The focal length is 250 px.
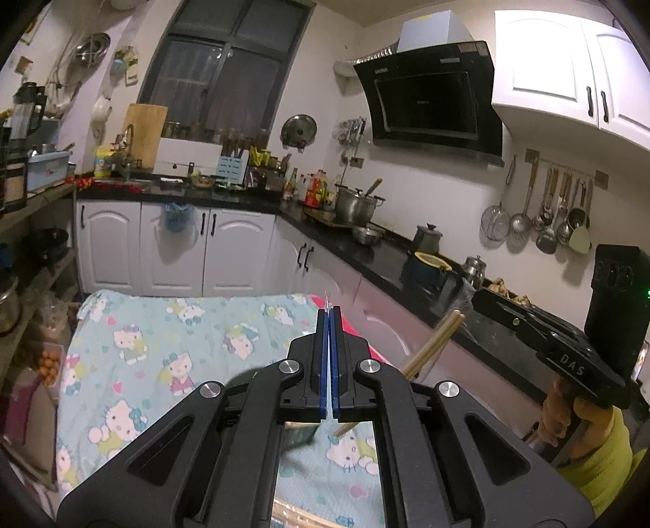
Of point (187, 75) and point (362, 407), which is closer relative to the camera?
point (362, 407)

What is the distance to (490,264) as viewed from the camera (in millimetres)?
971

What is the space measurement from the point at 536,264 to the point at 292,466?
3.657 feet

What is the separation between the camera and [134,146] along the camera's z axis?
1.234m

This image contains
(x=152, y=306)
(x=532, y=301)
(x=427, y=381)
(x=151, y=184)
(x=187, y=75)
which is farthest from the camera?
(x=187, y=75)

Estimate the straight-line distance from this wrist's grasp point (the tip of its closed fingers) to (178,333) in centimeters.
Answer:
55.1

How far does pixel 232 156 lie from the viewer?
5.618ft

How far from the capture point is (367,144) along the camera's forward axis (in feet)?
5.531

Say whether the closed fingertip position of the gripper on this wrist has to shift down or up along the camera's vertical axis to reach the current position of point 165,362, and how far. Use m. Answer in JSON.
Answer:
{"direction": "down", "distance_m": 0.187}

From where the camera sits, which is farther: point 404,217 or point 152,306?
point 404,217

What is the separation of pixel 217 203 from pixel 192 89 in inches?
44.26

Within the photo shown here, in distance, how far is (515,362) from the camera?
1.443 ft

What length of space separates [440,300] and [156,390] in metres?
0.787

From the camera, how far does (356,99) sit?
5.870ft

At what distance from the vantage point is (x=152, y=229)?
3.741 feet

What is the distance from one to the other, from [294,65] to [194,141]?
103.4cm

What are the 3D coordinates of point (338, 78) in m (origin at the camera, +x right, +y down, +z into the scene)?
(0.125, -1.627, 1.828)

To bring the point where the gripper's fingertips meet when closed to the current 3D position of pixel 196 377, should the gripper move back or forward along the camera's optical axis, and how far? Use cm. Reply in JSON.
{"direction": "forward", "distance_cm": 29.3}

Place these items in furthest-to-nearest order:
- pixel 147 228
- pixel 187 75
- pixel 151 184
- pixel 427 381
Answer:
pixel 187 75
pixel 151 184
pixel 147 228
pixel 427 381

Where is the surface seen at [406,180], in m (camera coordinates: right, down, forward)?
(0.490, -0.470, 1.399)

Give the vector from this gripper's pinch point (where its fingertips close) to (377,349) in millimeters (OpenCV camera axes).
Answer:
(179, 276, 672)

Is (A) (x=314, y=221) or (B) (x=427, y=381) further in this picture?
(A) (x=314, y=221)

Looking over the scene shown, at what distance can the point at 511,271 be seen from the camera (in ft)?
2.907

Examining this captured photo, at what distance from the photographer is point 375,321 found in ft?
2.704

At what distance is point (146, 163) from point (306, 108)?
1341 millimetres

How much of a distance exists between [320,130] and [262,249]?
117.3cm

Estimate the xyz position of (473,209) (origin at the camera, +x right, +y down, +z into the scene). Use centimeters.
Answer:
(72.3, -23.8, 104.6)
